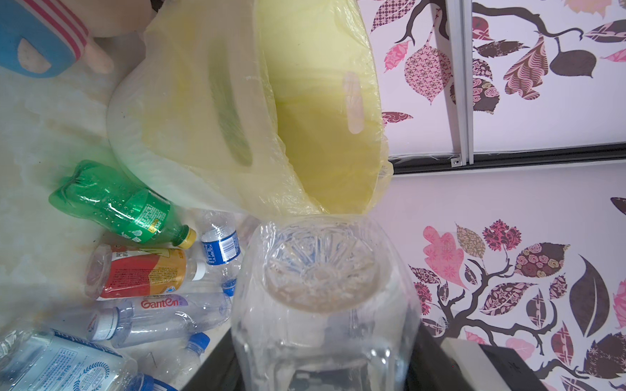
(1) Along the viewing direction, how far away is the spot at pixel (581, 105)? Use millimeters. Reply in plain English.
Solution: From the viewpoint of this photo, the spot at pixel (581, 105) is 463 millimetres away.
(2) Between the spot at pixel (242, 156) and the spot at pixel (108, 362), which is further from where the shot was taken? Reply in plain English.
Solution: Depth comparison of the spot at pixel (108, 362) and the spot at pixel (242, 156): the farther is the spot at pixel (108, 362).
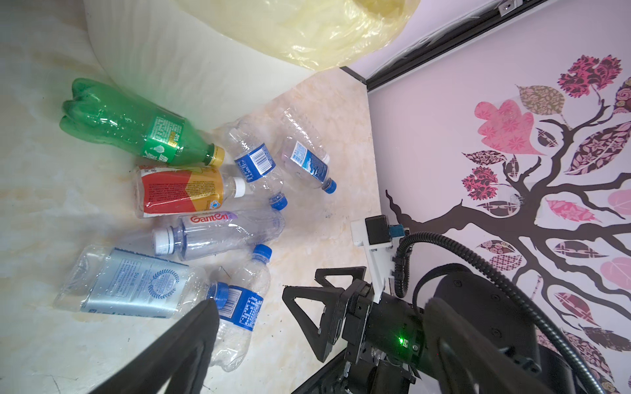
(3) Along the viewing direction, how far away is the spot at pixel (206, 217)? Use millimeters. Reply in plain English.
Solution: From the viewpoint of this photo, the spot at pixel (206, 217) is 296 millimetres away.
(4) Between the spot at pixel (489, 300) and the spot at pixel (496, 159), which is further from where the shot was taken? Reply in plain English.
Solution: Depth comparison of the spot at pixel (496, 159) and the spot at pixel (489, 300): the farther is the spot at pixel (496, 159).
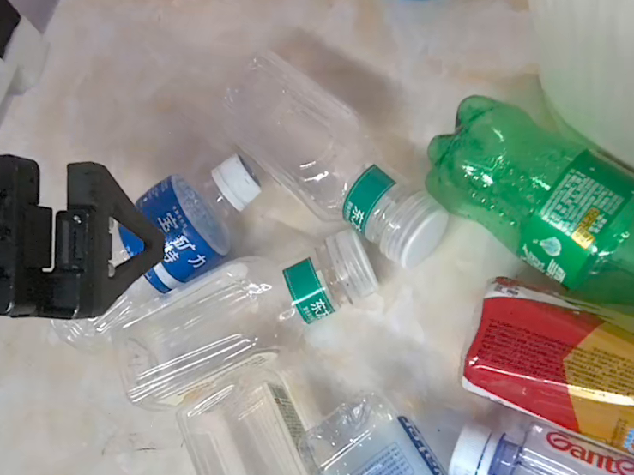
(5) Along the viewing direction, how far away is the spot at pixel (278, 328)? Use millimeters. Reply in plain English.
Solution: From the viewpoint of this photo, the spot at pixel (278, 328) is 381 millimetres away.
(6) Between the spot at pixel (248, 208) and the spot at pixel (433, 281), which is further from where the shot was taken? Reply in plain English.
Solution: Depth comparison of the spot at pixel (433, 281) and the spot at pixel (248, 208): the farther is the spot at pixel (248, 208).
